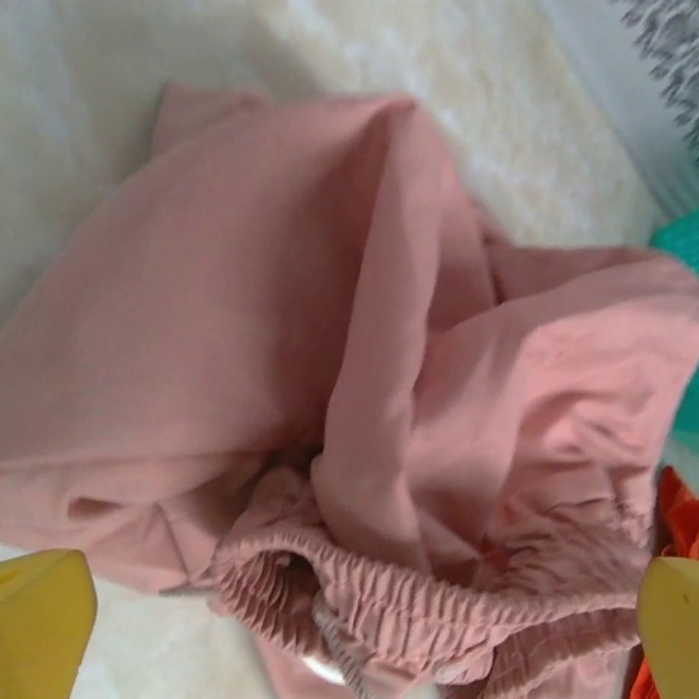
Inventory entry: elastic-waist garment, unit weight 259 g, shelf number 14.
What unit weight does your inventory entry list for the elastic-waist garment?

The entry lists a unit weight of 259 g.

What's the approach-axis offset to the gathered waistband at (387, 606) from the fingertips? A rough figure will do. Answer in a sentence.

Ignoring sideways offset, the gathered waistband at (387, 606) is ahead of the fingertips along the approach axis by 41 millimetres.

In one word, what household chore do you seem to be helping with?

Laundry

If the jaws kept going straight ahead, would they pass within 31 millimetres of the gathered waistband at (387, 606)? Yes or no?

No.

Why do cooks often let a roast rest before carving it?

Resting helps the meat hold on to its juices when it is cut.

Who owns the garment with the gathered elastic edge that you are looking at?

I can't tell from the photo who owns it.

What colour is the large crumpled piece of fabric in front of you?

It is a dusty pink.

